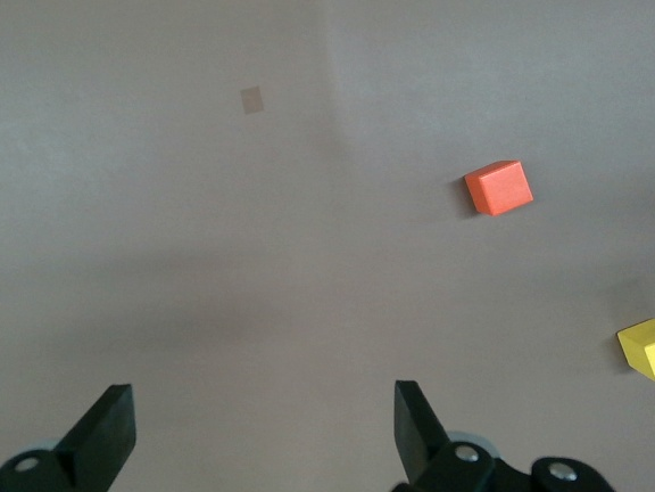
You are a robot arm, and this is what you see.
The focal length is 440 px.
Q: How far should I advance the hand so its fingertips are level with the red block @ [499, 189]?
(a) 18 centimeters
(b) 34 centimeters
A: (b) 34 centimeters
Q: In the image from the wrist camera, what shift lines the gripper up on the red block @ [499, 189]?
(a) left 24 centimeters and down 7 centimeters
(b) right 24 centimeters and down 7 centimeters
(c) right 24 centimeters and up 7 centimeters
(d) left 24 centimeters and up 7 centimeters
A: (c) right 24 centimeters and up 7 centimeters
